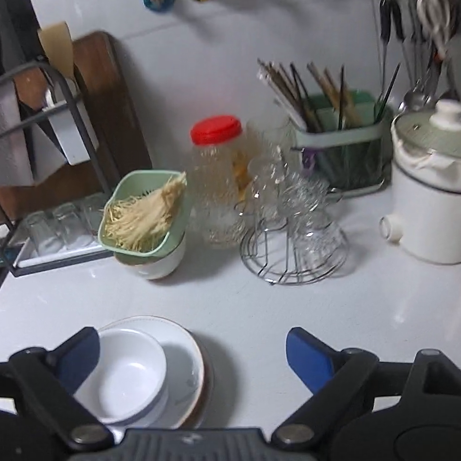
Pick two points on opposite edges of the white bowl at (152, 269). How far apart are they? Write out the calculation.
Real size ≈ 9.1 cm
Edges: (126, 268), (184, 253)
Size in the image = sqrt((184 - 126)^2 + (268 - 253)^2) = 60 px
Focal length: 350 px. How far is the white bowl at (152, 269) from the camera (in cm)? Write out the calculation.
Depth = focal length * real size / size in the image = 350 * 9.1 / 60 = 53.1 cm
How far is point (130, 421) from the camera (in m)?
0.304
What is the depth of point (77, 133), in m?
0.510
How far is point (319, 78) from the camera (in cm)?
51.1
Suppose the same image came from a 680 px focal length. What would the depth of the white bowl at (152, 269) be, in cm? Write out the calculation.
Depth = focal length * real size / size in the image = 680 * 9.1 / 60 = 103.1 cm
